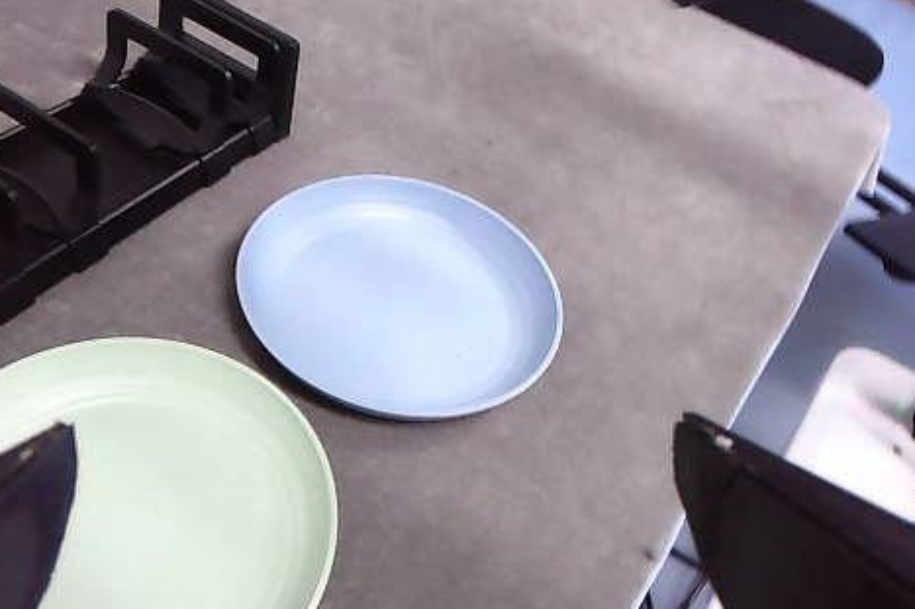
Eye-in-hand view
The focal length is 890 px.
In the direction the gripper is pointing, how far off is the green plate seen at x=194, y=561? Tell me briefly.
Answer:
227 mm or so.
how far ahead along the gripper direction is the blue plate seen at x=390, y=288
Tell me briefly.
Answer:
About 410 mm.
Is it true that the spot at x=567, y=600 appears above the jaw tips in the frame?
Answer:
No.
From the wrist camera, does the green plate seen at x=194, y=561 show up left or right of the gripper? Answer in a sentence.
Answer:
The answer is left.
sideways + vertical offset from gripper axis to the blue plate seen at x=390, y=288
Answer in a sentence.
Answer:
The in-plane displacement from the gripper axis to the blue plate seen at x=390, y=288 amounts to 9 mm to the right and 137 mm down.
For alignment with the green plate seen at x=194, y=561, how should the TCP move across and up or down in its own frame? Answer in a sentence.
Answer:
Move the gripper 85 mm to the left and 201 mm down.
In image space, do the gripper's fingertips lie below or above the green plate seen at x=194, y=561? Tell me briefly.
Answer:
In the shot, the gripper's fingertips are above the green plate seen at x=194, y=561.
